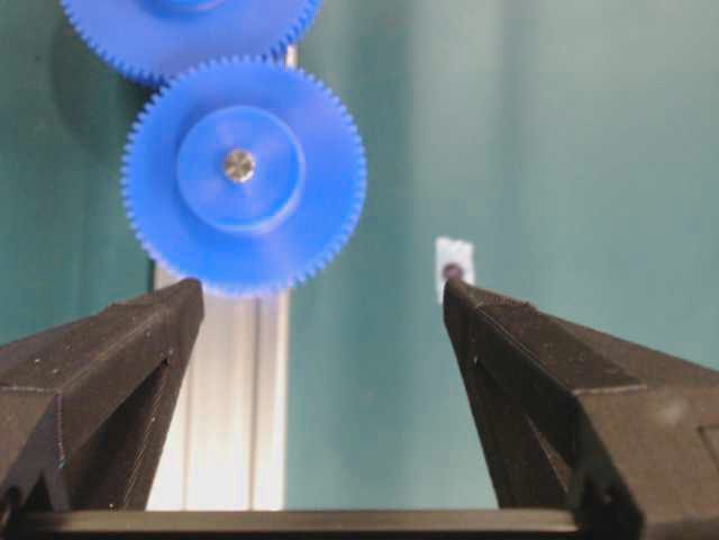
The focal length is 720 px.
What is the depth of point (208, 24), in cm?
31.7
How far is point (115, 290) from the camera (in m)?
0.35
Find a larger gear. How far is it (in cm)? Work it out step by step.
Pixel: (245, 165)
Edges: (128, 144), (361, 210)
Apparent size = √((361 − 128)² + (210 − 144)²) = 242 px
Real size ≈ 9.8 cm
Distance = focal length × real size / apparent size = 720 × 9.8 / 242 = 29.2 cm
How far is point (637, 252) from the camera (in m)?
0.36
